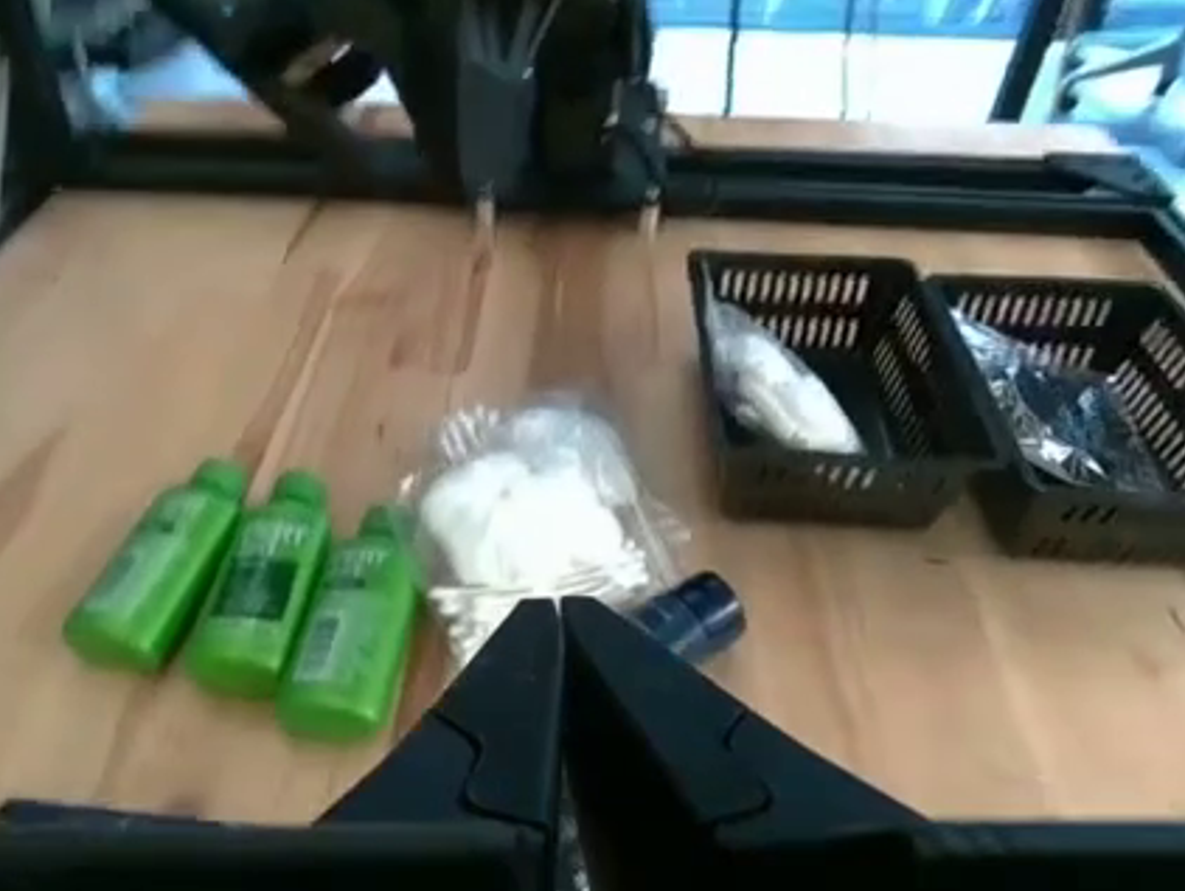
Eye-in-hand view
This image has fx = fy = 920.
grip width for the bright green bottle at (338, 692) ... 3.8 cm
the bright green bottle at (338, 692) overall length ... 8.5 cm
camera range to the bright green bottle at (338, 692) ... 30.5 cm
